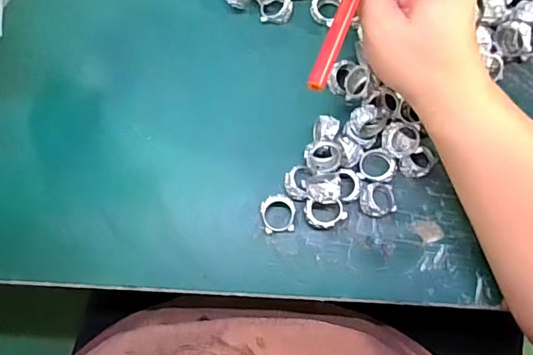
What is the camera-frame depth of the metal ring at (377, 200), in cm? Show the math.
Edges: (359, 204), (396, 204)
Physical span across the view ≈ 2.5 cm
Span in pixels = 396 - 359 = 37 px
Focal length ≈ 460 px
Distance from the camera = focal length × physical span / span in pixels = 460 × 2.5 / 37 = 31.1 cm
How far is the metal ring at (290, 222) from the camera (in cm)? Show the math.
Edges: (277, 194), (277, 233)
Physical span across the view ≈ 2.7 cm
Span in pixels = 233 - 194 = 39 px
Distance from the camera = focal length × physical span / span in pixels = 460 × 2.7 / 39 = 31.8 cm
